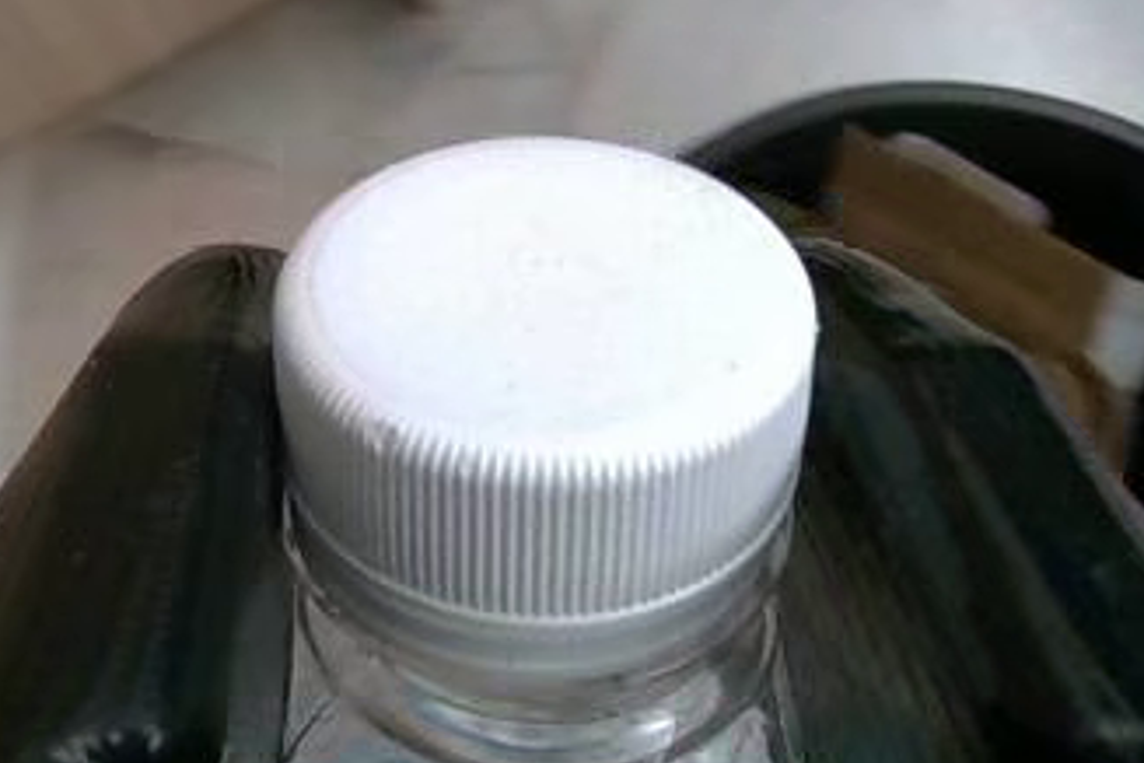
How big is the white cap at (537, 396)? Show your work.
Real span ≈ 3.1 cm
Opposite edges: (512, 675), (561, 142)
Span in the image = sqrt((561 - 512)^2 + (675 - 142)^2) = 535 px
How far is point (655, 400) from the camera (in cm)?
6.7
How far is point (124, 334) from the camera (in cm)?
7.6
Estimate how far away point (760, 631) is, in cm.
7.7
